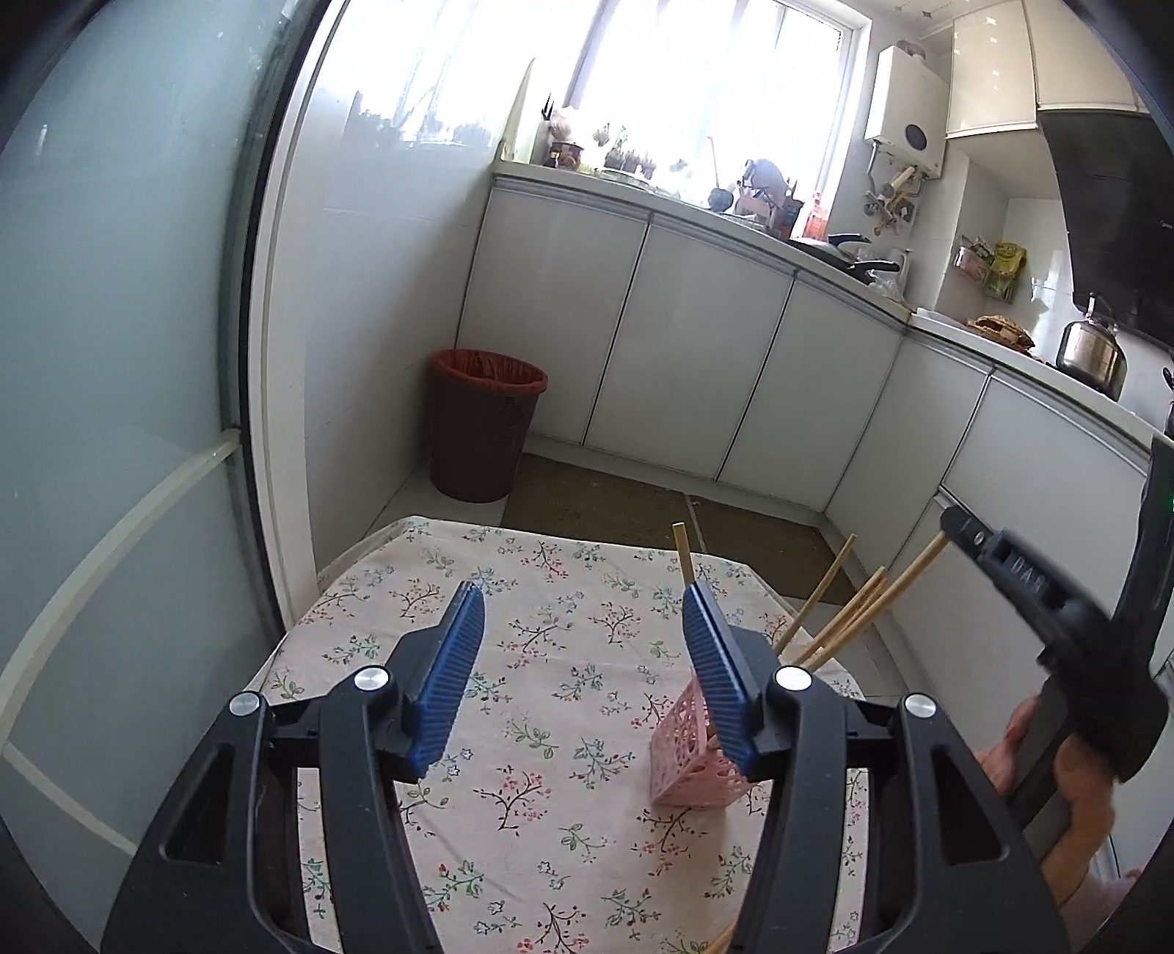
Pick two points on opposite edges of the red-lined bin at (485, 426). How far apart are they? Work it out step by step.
True size: about 36.9 cm
Edge pixels: (463, 501), (491, 352)
Apparent size = sqrt((491 - 463)^2 + (501 - 352)^2) = 152 px
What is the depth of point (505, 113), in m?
0.780
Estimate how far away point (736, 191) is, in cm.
136.0
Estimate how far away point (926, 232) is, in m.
1.191
